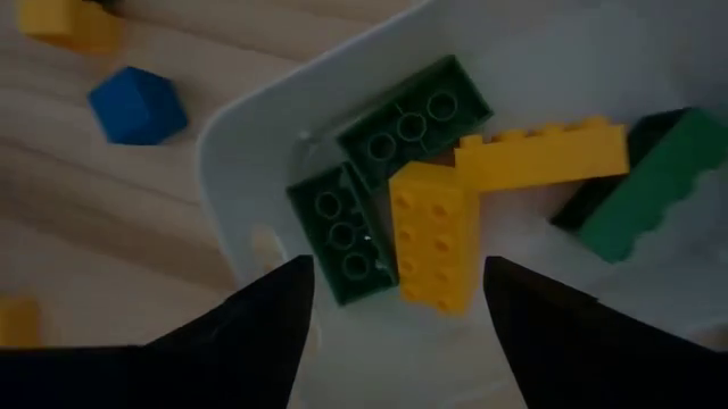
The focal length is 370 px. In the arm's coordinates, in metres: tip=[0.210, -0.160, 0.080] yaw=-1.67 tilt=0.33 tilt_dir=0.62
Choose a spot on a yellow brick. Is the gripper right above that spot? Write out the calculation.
Yellow brick: at (557, 155)
Going straight down, the gripper lands at: (415, 240)
Gap right in the image ~ 0.055 m
Gap up in the image ~ 0.035 m
Image right, in the arm's axes = (cos(yaw), sin(yaw)) = (cos(-1.67), sin(-1.67)) = (-0.099, -0.995)
Image up, in the arm's axes = (-sin(yaw), cos(yaw)) = (0.995, -0.099)
Move = gap right * image right + gap up * image up = 0.055 * (-0.099, -0.995) + 0.035 * (0.995, -0.099) = (0.029, -0.058) m
Goal = tip + move = (0.210, -0.160) + (0.029, -0.058) = (0.239, -0.218) m
Distance to move = sqrt(0.029**2 + (-0.058)**2) = 0.065 m
Lined up (within 0.02 m)? 0.065 >= 0.02, so no
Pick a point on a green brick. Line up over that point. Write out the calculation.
Green brick: at (433, 109)
Going straight down, the gripper lands at: (415, 240)
Gap right in the image ~ 0.005 m
Gap up in the image ~ 0.056 m
Image right, in the arm's axes = (cos(yaw), sin(yaw)) = (cos(-1.67), sin(-1.67)) = (-0.099, -0.995)
Image up, in the arm's axes = (-sin(yaw), cos(yaw)) = (0.995, -0.099)
Move = gap right * image right + gap up * image up = 0.005 * (-0.099, -0.995) + 0.056 * (0.995, -0.099) = (0.055, -0.011) m
Goal = tip + move = (0.210, -0.160) + (0.055, -0.011) = (0.265, -0.171) m
Distance to move = sqrt(0.055**2 + (-0.011)**2) = 0.056 m
Already lined up (within 0.02 m)? 0.056 >= 0.02, so no
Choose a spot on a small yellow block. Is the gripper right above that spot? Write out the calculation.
Small yellow block: at (72, 24)
Going straight down, the gripper lands at: (415, 240)
Gap right in the image ~ -0.178 m
Gap up in the image ~ 0.103 m
Image right, in the arm's axes = (cos(yaw), sin(yaw)) = (cos(-1.67), sin(-1.67)) = (-0.099, -0.995)
Image up, in the arm's axes = (-sin(yaw), cos(yaw)) = (0.995, -0.099)
Move = gap right * image right + gap up * image up = -0.178 * (-0.099, -0.995) + 0.103 * (0.995, -0.099) = (0.120, 0.167) m
Goal = tip + move = (0.210, -0.160) + (0.120, 0.167) = (0.330, 0.007) m
Distance to move = sqrt(0.120**2 + 0.167**2) = 0.206 m
Lined up (within 0.02 m)? 0.206 >= 0.02, so no
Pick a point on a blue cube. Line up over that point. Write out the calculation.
Blue cube: at (134, 102)
Going straight down, the gripper lands at: (415, 240)
Gap right in the image ~ -0.143 m
Gap up in the image ~ 0.062 m
Image right, in the arm's axes = (cos(yaw), sin(yaw)) = (cos(-1.67), sin(-1.67)) = (-0.099, -0.995)
Image up, in the arm's axes = (-sin(yaw), cos(yaw)) = (0.995, -0.099)
Move = gap right * image right + gap up * image up = -0.143 * (-0.099, -0.995) + 0.062 * (0.995, -0.099) = (0.076, 0.136) m
Goal = tip + move = (0.210, -0.160) + (0.076, 0.136) = (0.286, -0.024) m
Distance to move = sqrt(0.076**2 + 0.136**2) = 0.156 m
Already lined up (within 0.02 m)? 0.156 >= 0.02, so no
